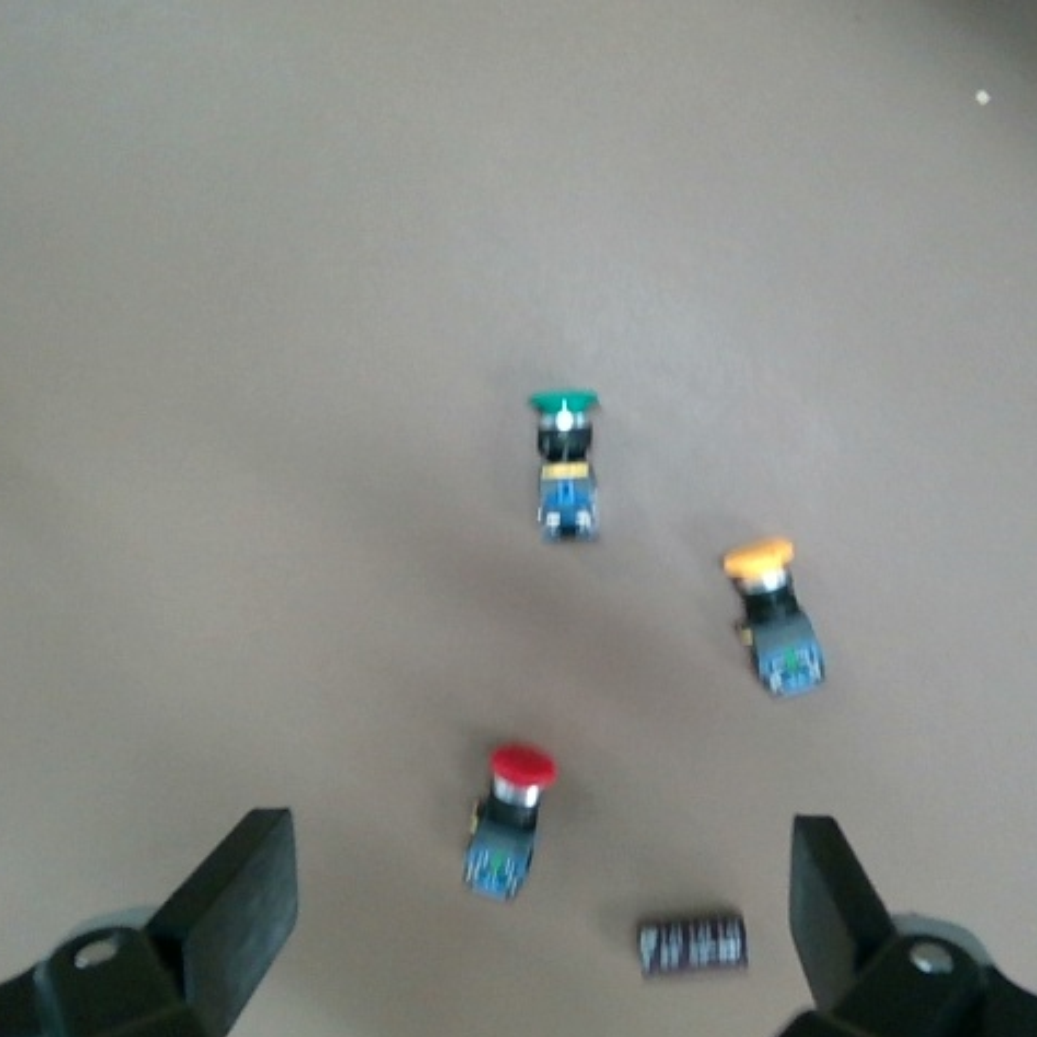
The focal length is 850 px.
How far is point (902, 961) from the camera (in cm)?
10.4
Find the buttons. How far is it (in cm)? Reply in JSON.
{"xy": [523, 766], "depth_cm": 47.6}
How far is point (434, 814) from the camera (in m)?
0.50
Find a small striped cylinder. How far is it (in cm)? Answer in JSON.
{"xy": [690, 944], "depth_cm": 48.2}
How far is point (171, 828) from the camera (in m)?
0.50
